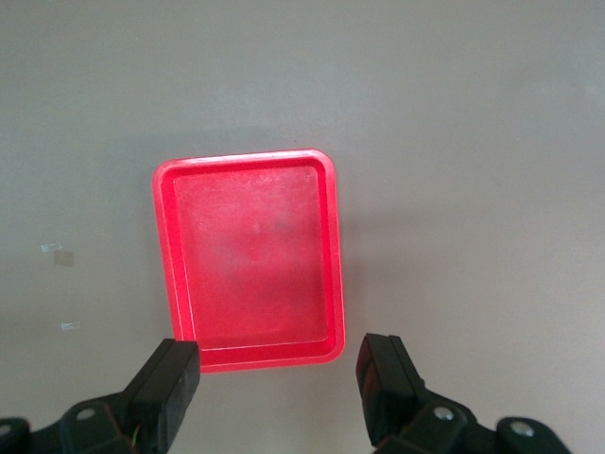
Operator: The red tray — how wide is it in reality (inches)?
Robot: About 10.4 in across.
